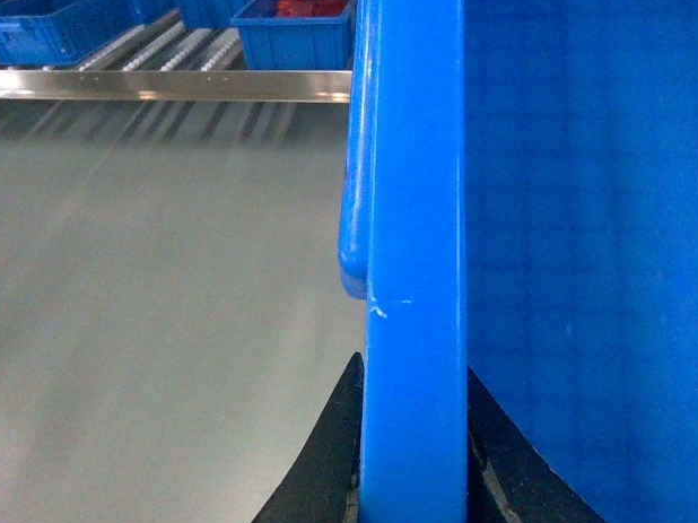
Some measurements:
The camera sees the spot at (444, 148) at a depth of 7.5 centimetres.
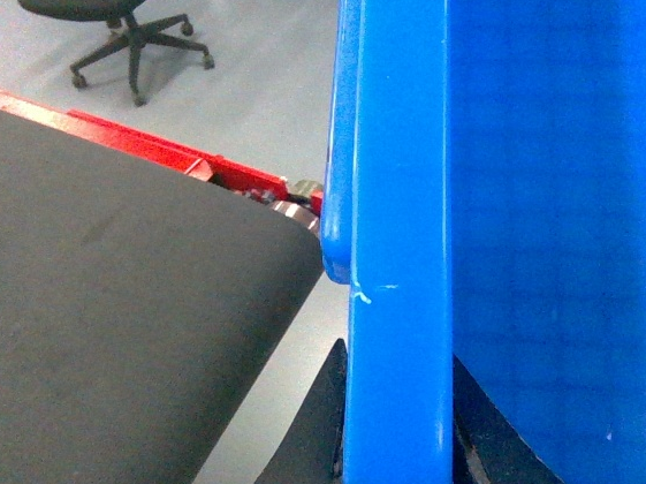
The camera sees the spot at (0, 235) at a depth of 50.3 centimetres.
